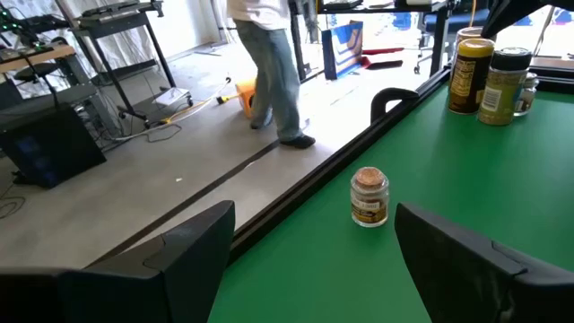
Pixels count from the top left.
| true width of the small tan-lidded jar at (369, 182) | 4 cm |
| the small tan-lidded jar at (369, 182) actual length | 7 cm |
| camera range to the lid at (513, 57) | 39 cm |
